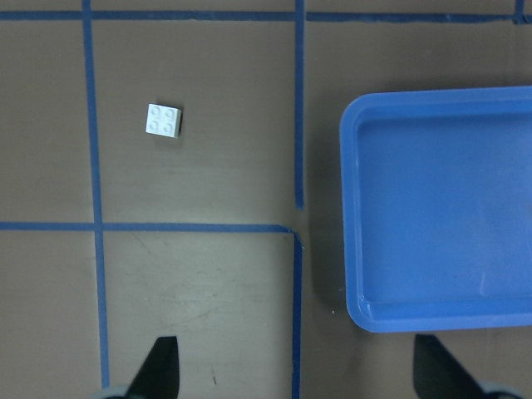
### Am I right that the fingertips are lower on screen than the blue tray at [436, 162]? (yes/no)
yes

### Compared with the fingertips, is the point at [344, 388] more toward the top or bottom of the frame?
bottom

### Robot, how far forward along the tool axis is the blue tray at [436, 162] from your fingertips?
29.5 cm

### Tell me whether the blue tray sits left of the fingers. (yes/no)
no

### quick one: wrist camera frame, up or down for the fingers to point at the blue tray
up

